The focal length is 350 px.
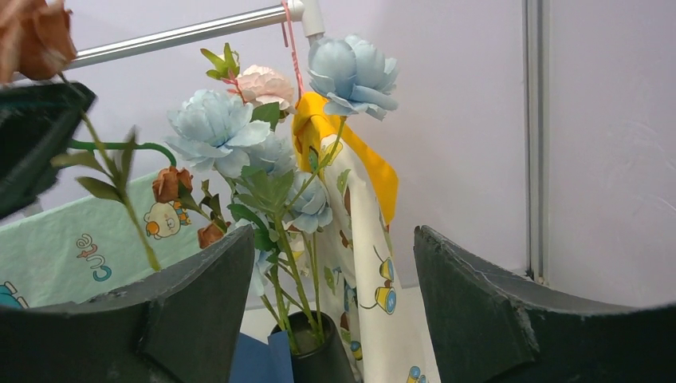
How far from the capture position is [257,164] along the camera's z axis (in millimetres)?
286

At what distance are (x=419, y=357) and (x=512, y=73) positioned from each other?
20.98 inches

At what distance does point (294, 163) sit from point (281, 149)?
24 millimetres

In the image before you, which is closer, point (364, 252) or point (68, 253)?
point (364, 252)

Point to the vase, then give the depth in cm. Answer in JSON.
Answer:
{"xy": [319, 351], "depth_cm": 32.2}

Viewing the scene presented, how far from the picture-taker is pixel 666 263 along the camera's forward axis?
0.398 m

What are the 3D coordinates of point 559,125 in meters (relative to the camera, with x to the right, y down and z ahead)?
(0.369, -0.111, 0.566)

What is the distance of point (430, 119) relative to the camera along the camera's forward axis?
0.640 meters

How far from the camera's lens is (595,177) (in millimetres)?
497

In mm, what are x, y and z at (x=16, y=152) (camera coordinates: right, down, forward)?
(-168, -22, 180)

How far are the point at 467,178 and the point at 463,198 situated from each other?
0.042 m

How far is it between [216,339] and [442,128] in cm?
61.3

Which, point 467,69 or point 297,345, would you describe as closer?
point 297,345

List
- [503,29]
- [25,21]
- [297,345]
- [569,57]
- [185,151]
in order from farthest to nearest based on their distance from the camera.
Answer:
[503,29]
[569,57]
[297,345]
[185,151]
[25,21]

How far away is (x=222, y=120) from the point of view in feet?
0.877

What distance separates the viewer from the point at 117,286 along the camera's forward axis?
1.905 feet

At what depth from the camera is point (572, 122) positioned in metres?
0.529

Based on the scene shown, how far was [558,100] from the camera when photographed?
0.557 metres
